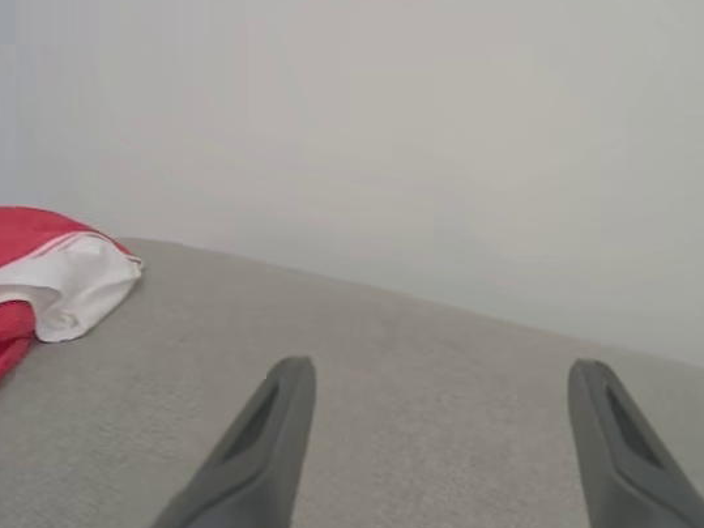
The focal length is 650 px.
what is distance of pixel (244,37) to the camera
about 664 millimetres
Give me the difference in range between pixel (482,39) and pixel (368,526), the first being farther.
about 247 millimetres
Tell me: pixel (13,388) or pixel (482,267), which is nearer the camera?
pixel (13,388)
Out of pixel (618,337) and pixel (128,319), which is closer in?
pixel (128,319)
